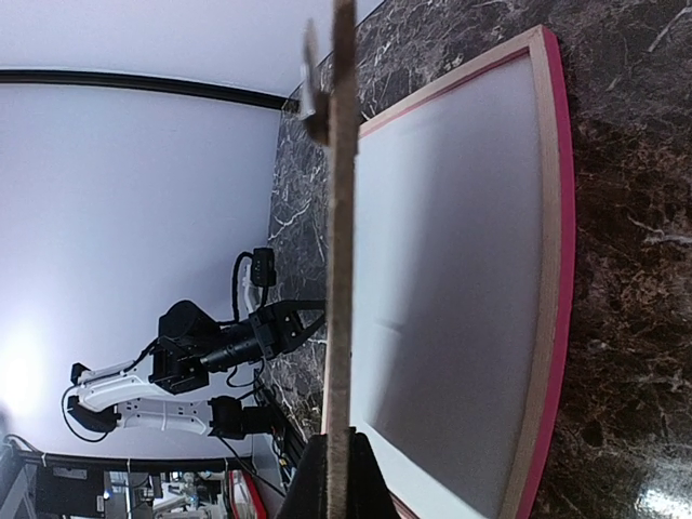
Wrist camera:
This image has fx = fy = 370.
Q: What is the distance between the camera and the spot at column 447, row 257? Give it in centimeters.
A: 31.8cm
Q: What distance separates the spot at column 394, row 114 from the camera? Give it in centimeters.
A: 39.1cm
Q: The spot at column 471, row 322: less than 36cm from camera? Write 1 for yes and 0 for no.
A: 1
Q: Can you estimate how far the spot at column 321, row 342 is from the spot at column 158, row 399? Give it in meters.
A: 0.366m
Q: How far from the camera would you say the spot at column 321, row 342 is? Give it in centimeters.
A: 55.8cm
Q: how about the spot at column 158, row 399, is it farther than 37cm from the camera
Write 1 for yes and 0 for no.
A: 1
